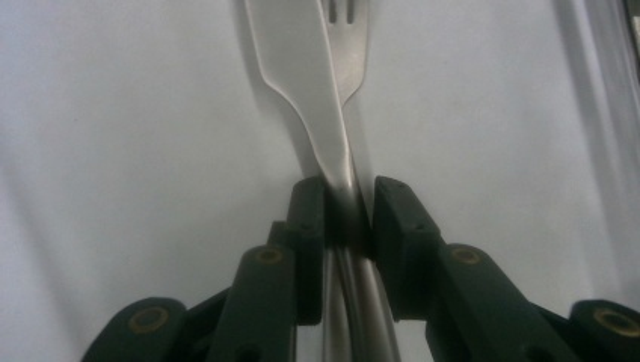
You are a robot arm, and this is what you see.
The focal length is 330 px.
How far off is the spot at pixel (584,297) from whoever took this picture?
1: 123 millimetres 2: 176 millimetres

1

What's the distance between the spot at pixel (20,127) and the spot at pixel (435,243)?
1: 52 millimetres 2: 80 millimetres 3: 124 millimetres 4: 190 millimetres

3

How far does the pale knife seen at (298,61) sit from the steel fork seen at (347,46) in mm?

16 millimetres

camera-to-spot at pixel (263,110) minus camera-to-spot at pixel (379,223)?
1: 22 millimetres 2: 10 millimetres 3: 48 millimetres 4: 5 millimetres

1

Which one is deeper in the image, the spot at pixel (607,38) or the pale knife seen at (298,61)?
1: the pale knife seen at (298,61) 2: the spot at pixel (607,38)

2

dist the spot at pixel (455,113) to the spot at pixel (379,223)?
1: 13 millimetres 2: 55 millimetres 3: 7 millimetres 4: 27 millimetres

2

